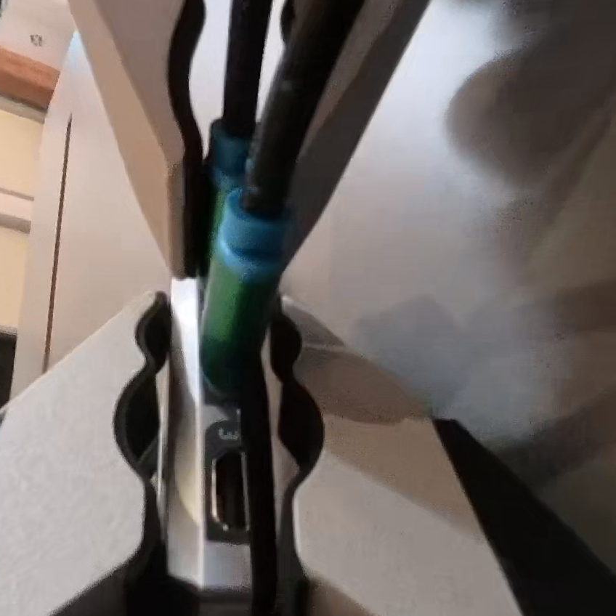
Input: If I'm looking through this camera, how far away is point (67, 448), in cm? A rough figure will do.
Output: 8cm
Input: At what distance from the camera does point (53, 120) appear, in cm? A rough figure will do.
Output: 69cm
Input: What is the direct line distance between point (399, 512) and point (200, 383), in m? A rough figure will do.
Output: 0.04m
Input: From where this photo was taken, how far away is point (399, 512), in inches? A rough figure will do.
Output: 3in
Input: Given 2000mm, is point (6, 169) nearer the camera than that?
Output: No
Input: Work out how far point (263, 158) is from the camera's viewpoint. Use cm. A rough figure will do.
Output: 8cm
